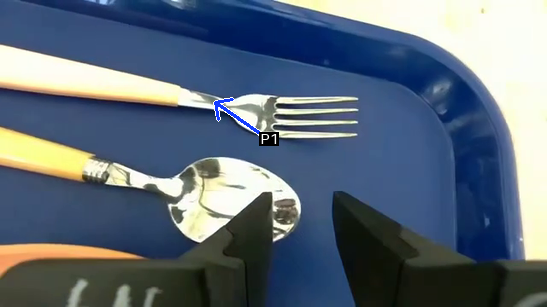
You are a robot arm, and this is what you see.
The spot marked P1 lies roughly 7.0 cm from the fingertips.
